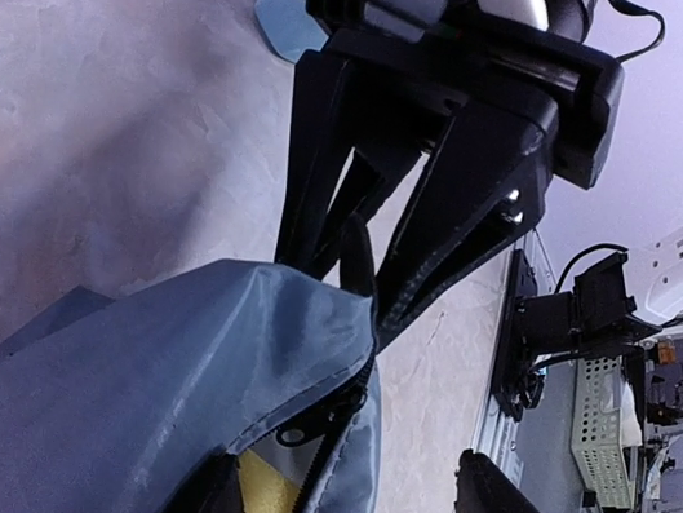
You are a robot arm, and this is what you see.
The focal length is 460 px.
Input: So how far away from us is the surface at (147,29) in this picture?
A: 17 cm B: 11 cm C: 5 cm D: 7 cm
Output: A
Input: How much more distant from the viewpoint is the surface at (260,82) than the surface at (158,44)?
A: 5 cm B: 8 cm
Output: A
Input: Please report the distance between the lens and the surface at (220,508).
A: 4 cm B: 2 cm C: 8 cm D: 1 cm
Output: C
Input: I'm wondering how far the surface at (147,29) is from the surface at (160,326).
A: 10 cm B: 15 cm C: 22 cm
Output: B
Input: What's the depth of the surface at (83,221) in this frame?
A: 25 cm B: 14 cm
Output: B
Input: Which sits closer to the camera, the surface at (160,326) or the surface at (664,41), in this frame?
A: the surface at (160,326) B: the surface at (664,41)
Output: A
Input: how far apart the surface at (83,221) and the surface at (220,508)
A: 11 cm B: 20 cm C: 3 cm D: 6 cm
Output: A
